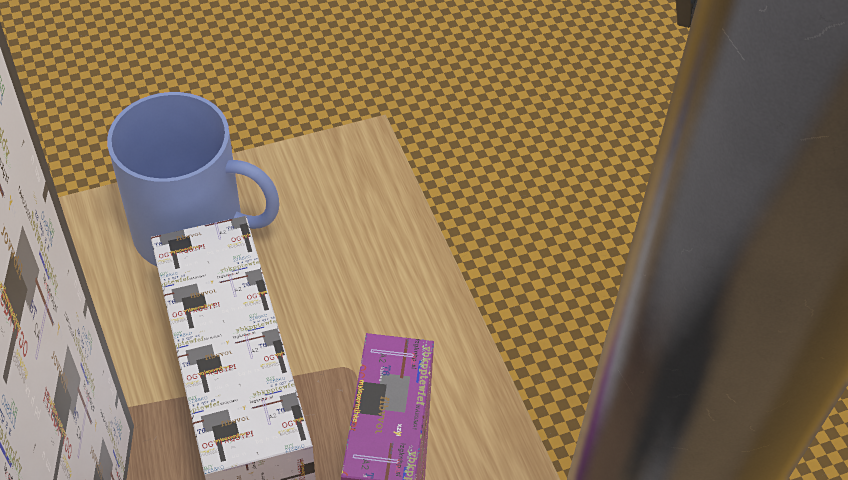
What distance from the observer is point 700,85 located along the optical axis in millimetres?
273

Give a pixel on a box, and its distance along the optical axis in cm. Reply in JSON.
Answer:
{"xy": [232, 355], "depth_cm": 81.5}

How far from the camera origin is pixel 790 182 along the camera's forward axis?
26.5cm

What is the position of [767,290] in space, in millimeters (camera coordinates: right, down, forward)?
(83, 12, 296)

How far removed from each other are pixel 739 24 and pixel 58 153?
2.096m

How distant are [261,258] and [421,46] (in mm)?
1515

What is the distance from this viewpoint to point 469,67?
2376mm

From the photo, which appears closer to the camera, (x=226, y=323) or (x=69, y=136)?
(x=226, y=323)

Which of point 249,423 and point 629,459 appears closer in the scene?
point 629,459

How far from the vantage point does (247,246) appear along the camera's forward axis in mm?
870

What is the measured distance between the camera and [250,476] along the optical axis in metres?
0.783

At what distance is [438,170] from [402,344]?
1530 millimetres

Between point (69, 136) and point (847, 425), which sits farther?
point (69, 136)

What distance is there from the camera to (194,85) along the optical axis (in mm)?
2325

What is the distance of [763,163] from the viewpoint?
0.266 meters

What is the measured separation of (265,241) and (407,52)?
1.486 m

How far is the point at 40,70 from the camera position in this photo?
2337 mm

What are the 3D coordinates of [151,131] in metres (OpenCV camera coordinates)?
(-0.206, -0.082, 0.926)
